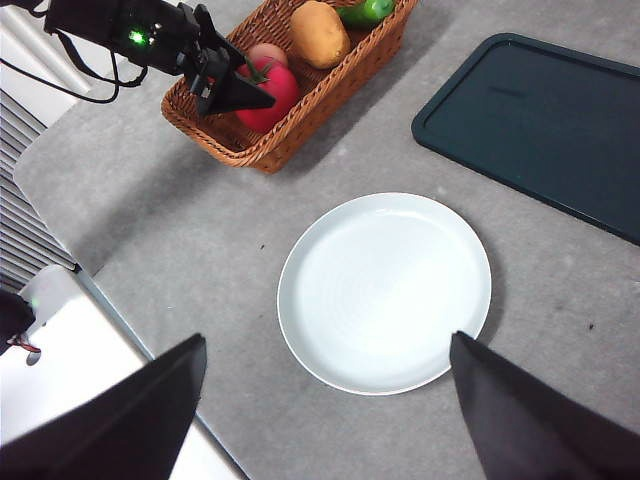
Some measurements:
- the plate real width (centimeters): 18.2
- the plate distance from lens (centimeters): 39.5
- the basket range from camera (centimeters): 49.1
